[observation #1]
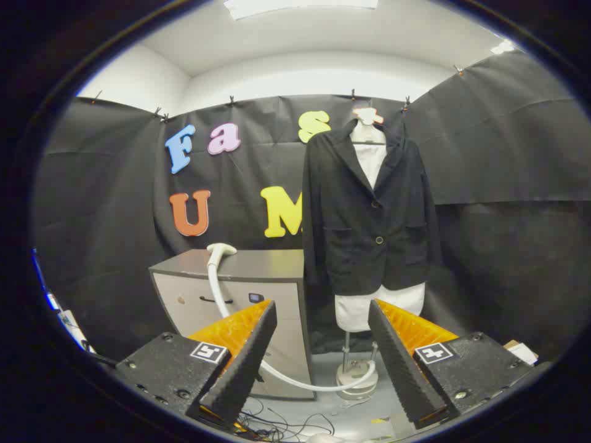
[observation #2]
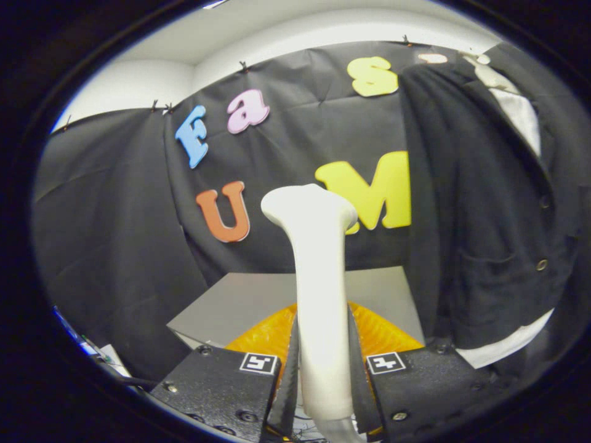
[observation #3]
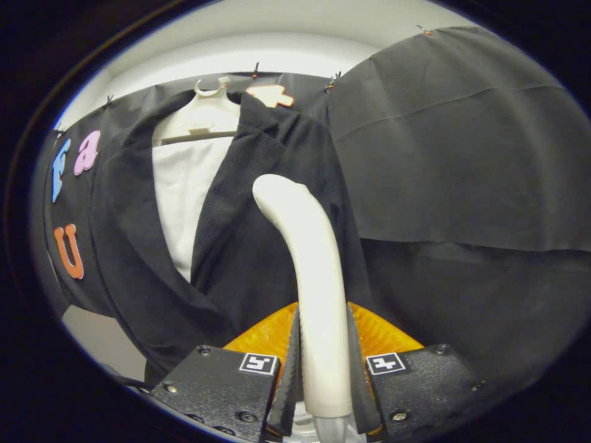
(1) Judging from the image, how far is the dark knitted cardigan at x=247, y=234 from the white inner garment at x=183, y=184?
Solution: Roughly 3.9 inches
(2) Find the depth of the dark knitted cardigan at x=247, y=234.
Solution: Roughly 7.8 inches
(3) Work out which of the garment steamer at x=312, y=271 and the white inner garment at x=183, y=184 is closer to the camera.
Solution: The garment steamer
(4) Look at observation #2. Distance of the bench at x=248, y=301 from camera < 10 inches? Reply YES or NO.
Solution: NO
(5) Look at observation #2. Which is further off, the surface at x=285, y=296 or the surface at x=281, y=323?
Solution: The surface at x=285, y=296
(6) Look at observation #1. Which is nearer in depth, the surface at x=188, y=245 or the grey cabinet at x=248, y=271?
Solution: The grey cabinet at x=248, y=271
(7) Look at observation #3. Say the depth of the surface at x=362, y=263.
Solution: Roughly 10.2 inches
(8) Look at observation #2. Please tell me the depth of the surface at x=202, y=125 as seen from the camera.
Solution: Roughly 31.8 inches
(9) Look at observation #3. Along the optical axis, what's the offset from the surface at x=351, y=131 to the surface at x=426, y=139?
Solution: Roughly -9.8 inches
